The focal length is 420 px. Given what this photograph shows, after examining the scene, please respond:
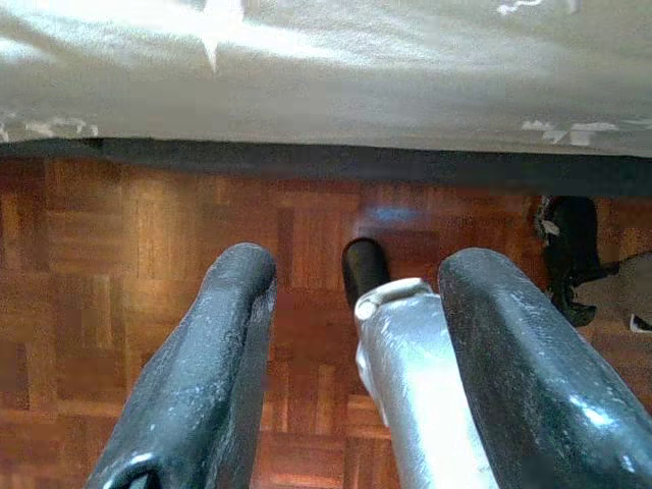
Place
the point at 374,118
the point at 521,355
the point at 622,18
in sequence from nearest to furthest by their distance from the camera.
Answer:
the point at 521,355 → the point at 622,18 → the point at 374,118

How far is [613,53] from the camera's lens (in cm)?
19.6

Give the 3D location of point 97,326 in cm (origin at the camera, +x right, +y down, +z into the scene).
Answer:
(-39.8, 15.1, 70.0)

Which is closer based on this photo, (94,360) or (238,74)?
(238,74)

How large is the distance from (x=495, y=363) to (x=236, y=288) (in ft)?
0.160

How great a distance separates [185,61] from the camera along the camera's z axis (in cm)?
21.2

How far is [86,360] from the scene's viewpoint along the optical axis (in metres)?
0.709

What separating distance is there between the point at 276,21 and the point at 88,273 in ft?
2.116

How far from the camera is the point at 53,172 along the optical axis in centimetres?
67.1

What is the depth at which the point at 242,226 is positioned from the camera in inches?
26.24

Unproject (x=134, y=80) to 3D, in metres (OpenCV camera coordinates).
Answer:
(-0.107, -0.086, 0.224)

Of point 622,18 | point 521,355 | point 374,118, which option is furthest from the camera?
point 374,118

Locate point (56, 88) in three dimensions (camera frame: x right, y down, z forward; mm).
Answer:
(-156, -86, 234)

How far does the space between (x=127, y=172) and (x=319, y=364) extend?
44.3 centimetres

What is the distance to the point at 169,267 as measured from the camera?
681 millimetres

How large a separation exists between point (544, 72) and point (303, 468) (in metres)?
0.718

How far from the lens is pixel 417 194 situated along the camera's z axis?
2.128ft

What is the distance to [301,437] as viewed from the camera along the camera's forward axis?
70.5cm

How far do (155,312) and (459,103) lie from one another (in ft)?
2.025

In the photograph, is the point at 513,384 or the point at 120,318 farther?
the point at 120,318

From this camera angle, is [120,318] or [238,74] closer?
[238,74]

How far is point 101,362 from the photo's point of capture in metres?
0.708

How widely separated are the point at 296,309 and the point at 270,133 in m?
0.402
